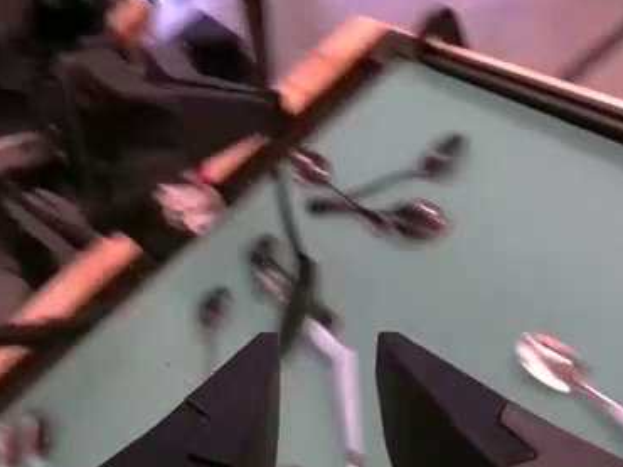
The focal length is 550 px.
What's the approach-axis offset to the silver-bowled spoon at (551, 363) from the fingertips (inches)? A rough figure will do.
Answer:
9in
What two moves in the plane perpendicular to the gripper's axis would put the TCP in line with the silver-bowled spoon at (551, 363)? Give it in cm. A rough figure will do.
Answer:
17cm right / 13cm down
